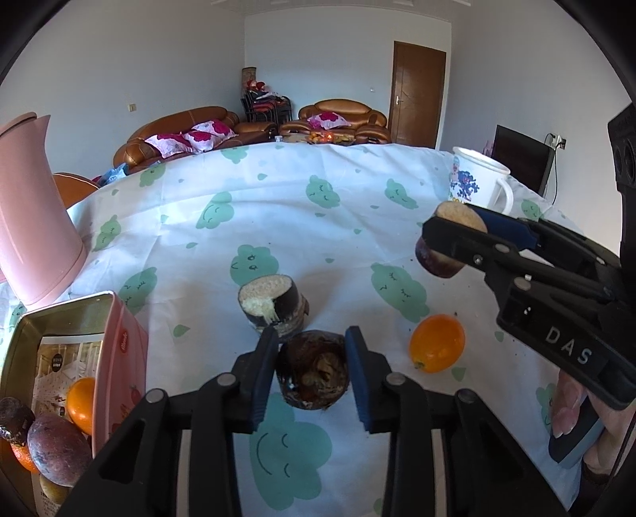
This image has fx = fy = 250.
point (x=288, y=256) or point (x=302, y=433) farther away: point (x=288, y=256)
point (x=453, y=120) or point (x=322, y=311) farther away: point (x=453, y=120)
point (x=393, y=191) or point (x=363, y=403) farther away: point (x=393, y=191)
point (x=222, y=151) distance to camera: 32 centimetres
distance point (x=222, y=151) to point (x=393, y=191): 27 centimetres
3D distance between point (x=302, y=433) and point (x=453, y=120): 421 centimetres
